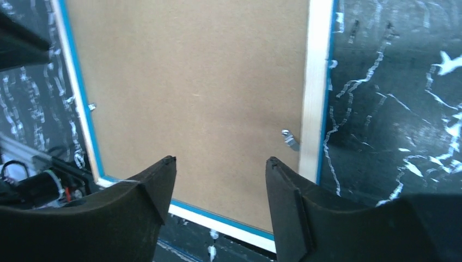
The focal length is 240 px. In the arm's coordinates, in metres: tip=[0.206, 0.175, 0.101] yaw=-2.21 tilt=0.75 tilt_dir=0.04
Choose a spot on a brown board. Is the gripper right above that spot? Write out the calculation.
Brown board: at (193, 64)
Going straight down, the gripper lands at: (266, 129)
Gap right in the image: about -0.077 m
Gap up in the image: about 0.056 m
Image right, in the arm's axes = (cos(yaw), sin(yaw)) = (cos(-2.21), sin(-2.21)) = (-0.597, -0.803)
Image up, in the arm's axes = (-sin(yaw), cos(yaw)) = (0.803, -0.597)
Move = gap right * image right + gap up * image up = -0.077 * (-0.597, -0.803) + 0.056 * (0.803, -0.597) = (0.091, 0.028) m
New position = tip + move = (0.206, 0.175) + (0.091, 0.028) = (0.297, 0.203) m
Length of the move = sqrt(0.091^2 + 0.028^2) = 0.095 m
Lined up (within 0.02 m)? 0.095 >= 0.02, so no
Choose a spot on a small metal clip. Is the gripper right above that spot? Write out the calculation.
Small metal clip: at (289, 138)
Going straight down, the gripper lands at: (266, 129)
Gap right in the image: about 0.022 m
Gap up in the image: about -0.006 m
Image right, in the arm's axes = (cos(yaw), sin(yaw)) = (cos(-2.21), sin(-2.21)) = (-0.597, -0.803)
Image up, in the arm's axes = (-sin(yaw), cos(yaw)) = (0.803, -0.597)
Move = gap right * image right + gap up * image up = 0.022 * (-0.597, -0.803) + (-0.006) * (0.803, -0.597) = (-0.018, -0.014) m
New position = tip + move = (0.206, 0.175) + (-0.018, -0.014) = (0.188, 0.161) m
Length of the move = sqrt((-0.018)^2 + (-0.014)^2) = 0.023 m
Lined up (within 0.02 m)? 0.023 >= 0.02, so no
